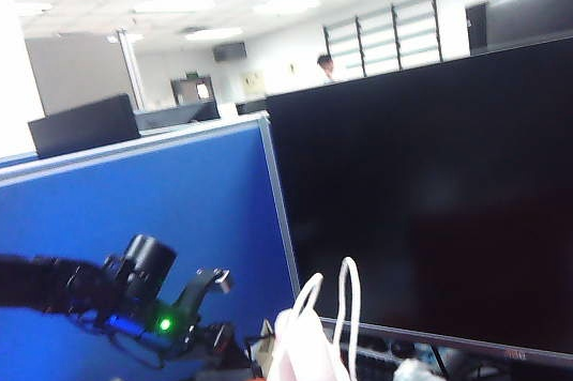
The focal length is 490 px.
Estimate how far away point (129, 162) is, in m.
0.819
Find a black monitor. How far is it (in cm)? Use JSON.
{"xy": [476, 181], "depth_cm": 55.7}
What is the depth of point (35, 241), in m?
0.718
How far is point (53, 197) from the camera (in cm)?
73.3
